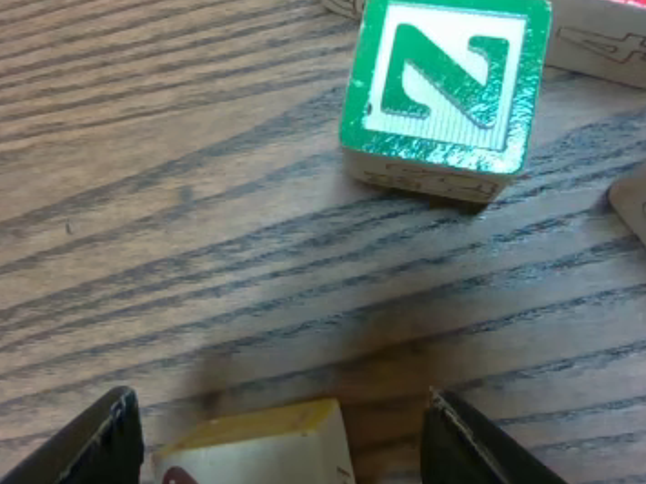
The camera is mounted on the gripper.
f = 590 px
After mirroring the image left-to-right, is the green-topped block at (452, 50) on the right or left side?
left
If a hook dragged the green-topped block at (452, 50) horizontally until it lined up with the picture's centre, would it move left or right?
left
